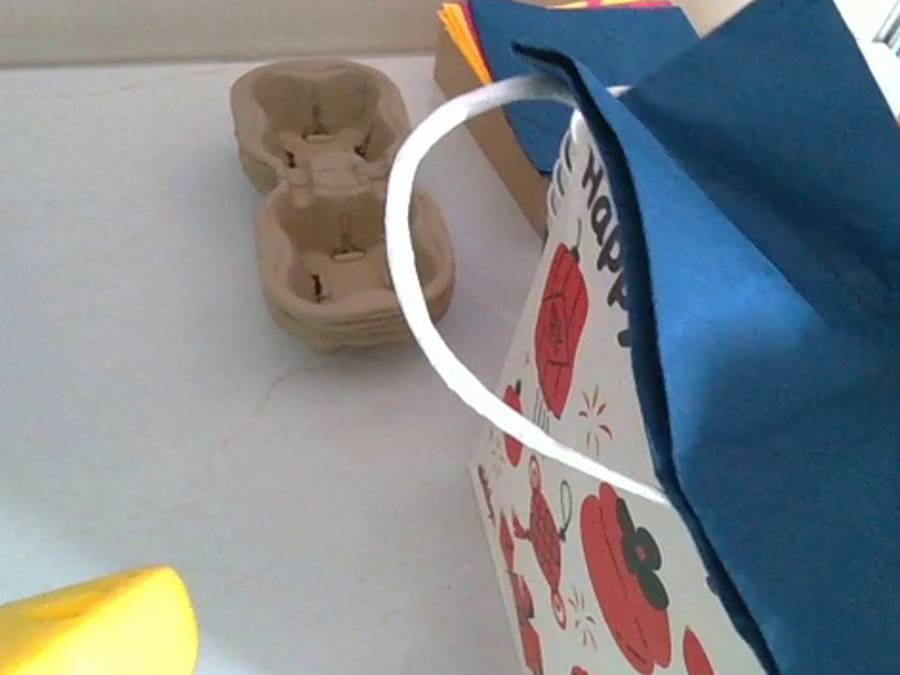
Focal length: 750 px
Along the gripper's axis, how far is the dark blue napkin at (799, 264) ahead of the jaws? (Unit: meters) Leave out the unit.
0.10

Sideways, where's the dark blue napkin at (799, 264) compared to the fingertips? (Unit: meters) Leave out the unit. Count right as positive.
+0.06

